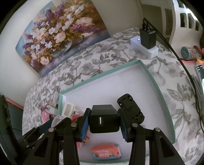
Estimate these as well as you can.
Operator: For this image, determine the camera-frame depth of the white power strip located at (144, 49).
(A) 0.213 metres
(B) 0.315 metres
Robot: A
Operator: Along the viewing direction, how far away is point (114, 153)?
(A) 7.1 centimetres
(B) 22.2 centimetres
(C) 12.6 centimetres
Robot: C
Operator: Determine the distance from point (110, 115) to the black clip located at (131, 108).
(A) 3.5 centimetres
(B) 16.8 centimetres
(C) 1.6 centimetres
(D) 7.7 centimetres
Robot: D
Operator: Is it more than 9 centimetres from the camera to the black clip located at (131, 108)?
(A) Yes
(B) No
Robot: A
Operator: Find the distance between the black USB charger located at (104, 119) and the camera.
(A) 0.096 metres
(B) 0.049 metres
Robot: A
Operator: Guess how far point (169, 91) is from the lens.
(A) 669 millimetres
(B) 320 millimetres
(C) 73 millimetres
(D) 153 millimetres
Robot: D
